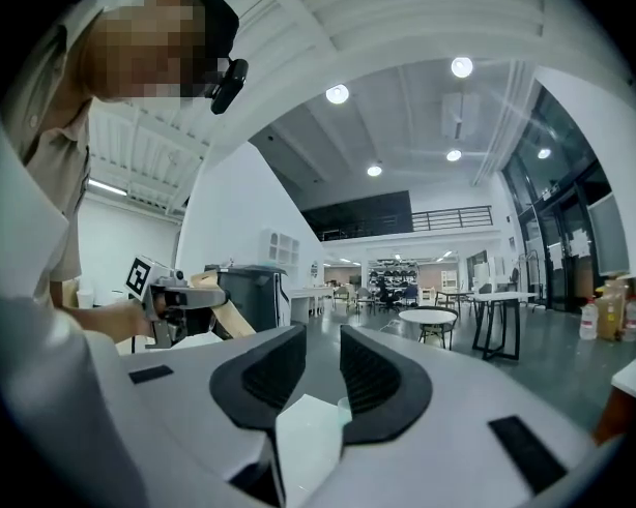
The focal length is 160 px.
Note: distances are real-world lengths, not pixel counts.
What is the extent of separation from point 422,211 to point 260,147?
22.816 feet

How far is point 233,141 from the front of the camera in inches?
53.23

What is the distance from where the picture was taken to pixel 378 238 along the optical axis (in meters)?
5.979

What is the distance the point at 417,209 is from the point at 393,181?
1.667 metres

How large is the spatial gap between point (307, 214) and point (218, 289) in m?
8.484

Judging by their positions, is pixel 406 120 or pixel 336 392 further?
pixel 406 120

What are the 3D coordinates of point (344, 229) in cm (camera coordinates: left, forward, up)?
(-130.0, 753.2, 122.7)

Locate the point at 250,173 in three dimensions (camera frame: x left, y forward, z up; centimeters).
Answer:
(130.8, 265.2, 153.4)

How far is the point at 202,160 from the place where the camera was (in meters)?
1.600

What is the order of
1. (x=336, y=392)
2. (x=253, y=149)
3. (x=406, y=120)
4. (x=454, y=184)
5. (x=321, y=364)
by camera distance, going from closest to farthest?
(x=336, y=392)
(x=321, y=364)
(x=253, y=149)
(x=406, y=120)
(x=454, y=184)

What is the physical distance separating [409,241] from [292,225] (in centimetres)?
441.5

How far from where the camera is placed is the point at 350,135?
4.859 m

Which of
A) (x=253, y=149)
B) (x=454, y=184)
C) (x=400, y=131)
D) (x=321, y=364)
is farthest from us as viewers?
(x=454, y=184)

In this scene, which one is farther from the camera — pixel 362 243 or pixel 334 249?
pixel 334 249

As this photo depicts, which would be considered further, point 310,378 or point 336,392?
point 310,378

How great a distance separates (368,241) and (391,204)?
87.48 inches

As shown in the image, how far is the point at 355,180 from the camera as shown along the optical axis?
6.836 m

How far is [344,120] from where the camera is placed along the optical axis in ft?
14.108

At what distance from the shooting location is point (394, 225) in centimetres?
619.7

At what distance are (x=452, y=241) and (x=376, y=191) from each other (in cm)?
372.2

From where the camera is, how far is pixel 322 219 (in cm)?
845.0

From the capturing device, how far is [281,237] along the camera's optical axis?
3.223 metres

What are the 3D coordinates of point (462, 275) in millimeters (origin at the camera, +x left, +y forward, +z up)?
(-8378, 7006, -1331)
